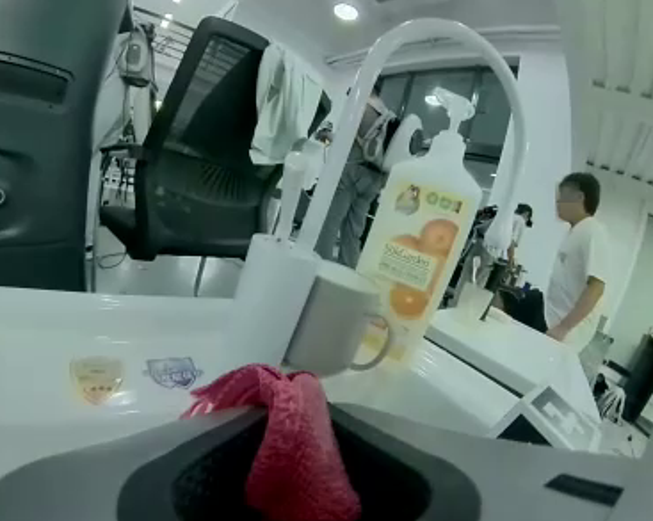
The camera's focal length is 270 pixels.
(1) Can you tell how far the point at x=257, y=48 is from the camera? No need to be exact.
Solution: About 53 centimeters
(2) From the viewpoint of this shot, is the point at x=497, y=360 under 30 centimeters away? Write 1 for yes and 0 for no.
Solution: 0
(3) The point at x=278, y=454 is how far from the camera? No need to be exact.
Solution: About 7 centimeters
